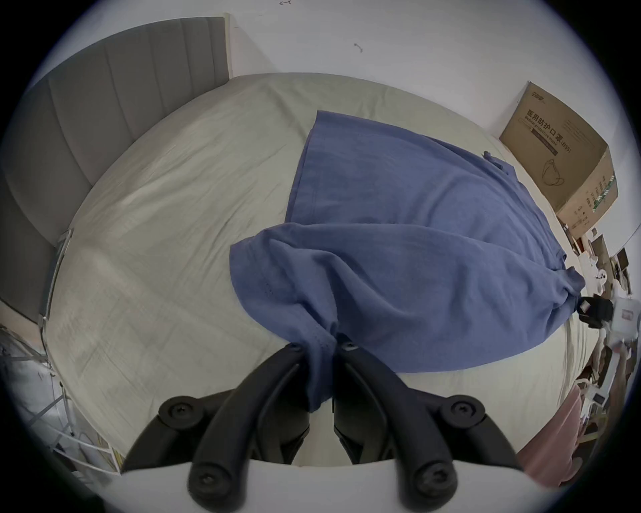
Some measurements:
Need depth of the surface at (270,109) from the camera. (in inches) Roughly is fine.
11 in

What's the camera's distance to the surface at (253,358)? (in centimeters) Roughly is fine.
11 cm

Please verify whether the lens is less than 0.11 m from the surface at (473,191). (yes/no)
No

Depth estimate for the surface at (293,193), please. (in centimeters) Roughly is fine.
18 cm

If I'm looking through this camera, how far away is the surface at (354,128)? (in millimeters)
247 mm

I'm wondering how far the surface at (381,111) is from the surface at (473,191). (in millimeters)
285 mm

